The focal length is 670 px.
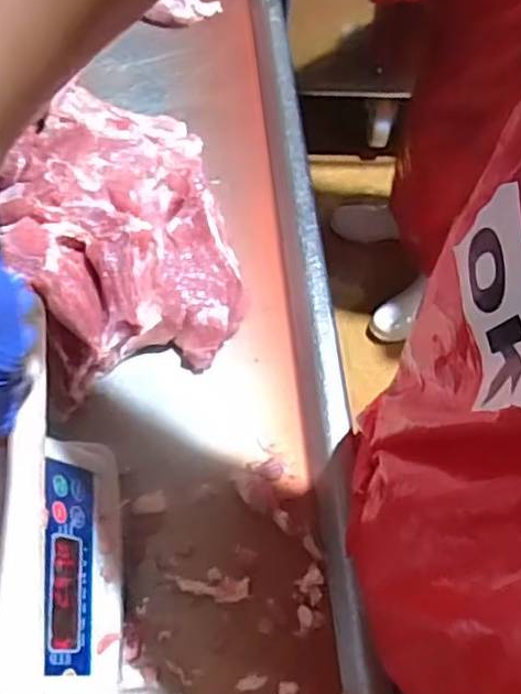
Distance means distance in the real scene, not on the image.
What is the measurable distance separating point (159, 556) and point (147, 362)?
0.672 ft

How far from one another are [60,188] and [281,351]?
289 mm

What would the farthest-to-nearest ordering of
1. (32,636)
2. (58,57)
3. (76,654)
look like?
(76,654) > (32,636) > (58,57)

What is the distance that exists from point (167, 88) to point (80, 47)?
668mm

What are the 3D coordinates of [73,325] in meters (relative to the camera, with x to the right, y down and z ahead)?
(-0.177, -0.016, 0.644)

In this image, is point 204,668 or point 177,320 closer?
point 204,668

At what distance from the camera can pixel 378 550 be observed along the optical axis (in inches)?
16.87

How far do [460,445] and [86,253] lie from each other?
48.5 centimetres

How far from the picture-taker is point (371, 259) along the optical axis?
1.859 metres

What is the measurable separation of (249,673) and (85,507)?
19.9 centimetres

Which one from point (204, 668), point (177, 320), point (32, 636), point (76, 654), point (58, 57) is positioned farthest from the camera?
point (177, 320)

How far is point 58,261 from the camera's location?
2.204ft

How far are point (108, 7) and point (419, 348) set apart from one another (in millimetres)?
232

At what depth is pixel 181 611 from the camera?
0.573 metres

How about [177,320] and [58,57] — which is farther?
[177,320]

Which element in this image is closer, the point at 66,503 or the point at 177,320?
the point at 66,503

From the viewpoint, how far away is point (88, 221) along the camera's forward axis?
0.697 metres

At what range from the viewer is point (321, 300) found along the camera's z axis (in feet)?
2.390

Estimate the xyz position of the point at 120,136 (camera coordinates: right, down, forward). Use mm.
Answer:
(-156, -231, 782)

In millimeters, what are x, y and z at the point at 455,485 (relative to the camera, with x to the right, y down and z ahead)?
(96, 70, 322)

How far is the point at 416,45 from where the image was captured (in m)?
1.859

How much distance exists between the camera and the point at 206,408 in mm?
682

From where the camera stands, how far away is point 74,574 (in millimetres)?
521
